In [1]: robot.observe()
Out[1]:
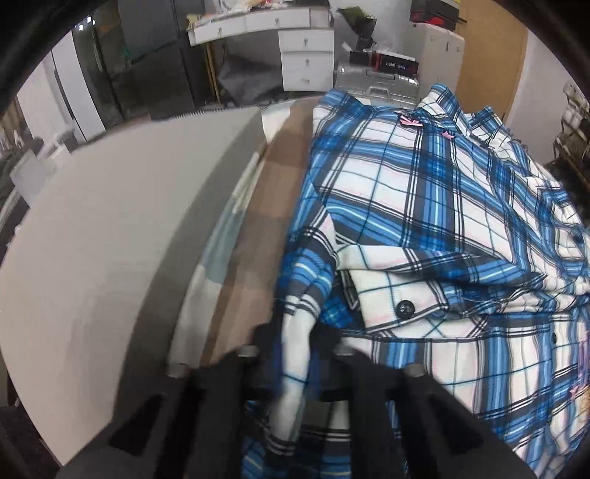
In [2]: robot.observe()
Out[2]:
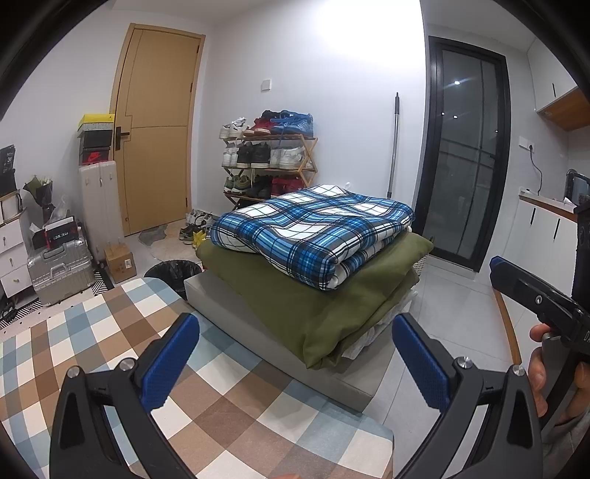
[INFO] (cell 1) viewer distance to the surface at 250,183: 17.1 cm
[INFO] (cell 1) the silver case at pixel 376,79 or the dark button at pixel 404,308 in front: The dark button
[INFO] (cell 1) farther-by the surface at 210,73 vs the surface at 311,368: 111.9 cm
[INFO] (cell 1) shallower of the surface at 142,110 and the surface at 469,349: The surface at 469,349
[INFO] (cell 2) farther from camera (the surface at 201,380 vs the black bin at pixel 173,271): The black bin at pixel 173,271
